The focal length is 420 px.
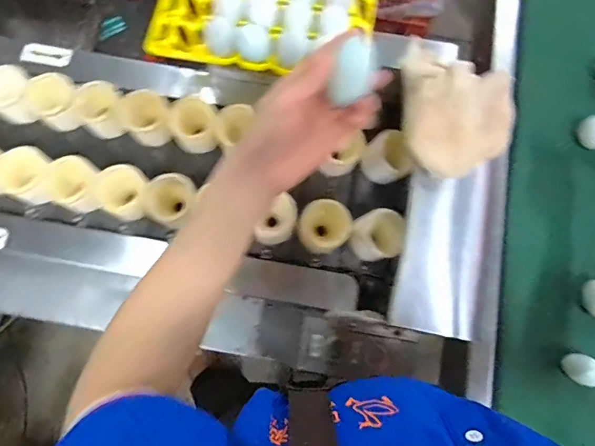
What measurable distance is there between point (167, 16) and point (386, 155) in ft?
1.160

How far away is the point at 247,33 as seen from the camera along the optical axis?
545 mm

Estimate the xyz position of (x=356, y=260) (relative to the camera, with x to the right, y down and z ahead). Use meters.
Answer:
(0.079, 0.050, 0.559)

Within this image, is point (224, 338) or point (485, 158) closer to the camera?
point (485, 158)

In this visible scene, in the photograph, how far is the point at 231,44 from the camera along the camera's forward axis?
0.548 metres

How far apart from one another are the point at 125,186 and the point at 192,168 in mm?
104

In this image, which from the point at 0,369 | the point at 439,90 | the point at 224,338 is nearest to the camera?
the point at 439,90

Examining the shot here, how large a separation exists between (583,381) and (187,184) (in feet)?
2.067

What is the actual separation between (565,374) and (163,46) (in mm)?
759

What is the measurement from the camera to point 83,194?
1.757 feet

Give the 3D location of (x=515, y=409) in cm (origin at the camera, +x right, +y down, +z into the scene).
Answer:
(32.0, 27.4, 60.8)

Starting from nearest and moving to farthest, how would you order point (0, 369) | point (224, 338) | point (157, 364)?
point (157, 364), point (224, 338), point (0, 369)

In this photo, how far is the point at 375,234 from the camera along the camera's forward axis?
52.3 cm

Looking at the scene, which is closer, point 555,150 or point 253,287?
point 253,287

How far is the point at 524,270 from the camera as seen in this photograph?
66.9cm

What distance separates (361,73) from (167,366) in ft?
0.978

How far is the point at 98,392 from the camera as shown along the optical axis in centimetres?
33.5

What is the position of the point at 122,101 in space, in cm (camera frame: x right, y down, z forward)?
(-23.1, -16.1, 56.9)

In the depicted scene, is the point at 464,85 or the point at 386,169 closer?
the point at 464,85

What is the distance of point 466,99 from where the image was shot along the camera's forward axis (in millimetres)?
484

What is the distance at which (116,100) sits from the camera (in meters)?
0.571

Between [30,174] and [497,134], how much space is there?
0.596 metres

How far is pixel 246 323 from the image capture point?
798 mm
